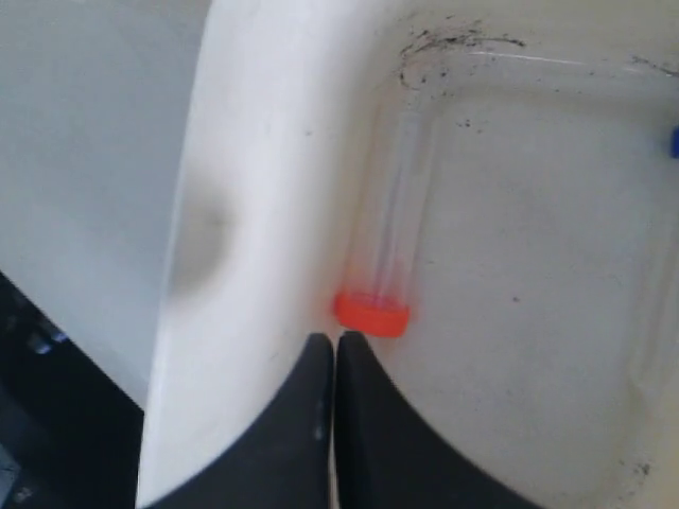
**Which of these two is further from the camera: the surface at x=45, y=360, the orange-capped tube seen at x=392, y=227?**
The surface at x=45, y=360, it's more distant.

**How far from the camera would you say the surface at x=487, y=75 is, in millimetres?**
About 235 mm from the camera.

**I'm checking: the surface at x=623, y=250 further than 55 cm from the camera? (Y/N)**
N

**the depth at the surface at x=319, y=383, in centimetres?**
About 9.2 cm from the camera.

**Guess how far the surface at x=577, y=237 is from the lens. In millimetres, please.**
Its depth is about 232 mm.

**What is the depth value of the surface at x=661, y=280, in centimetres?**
Estimated at 22.2 cm.

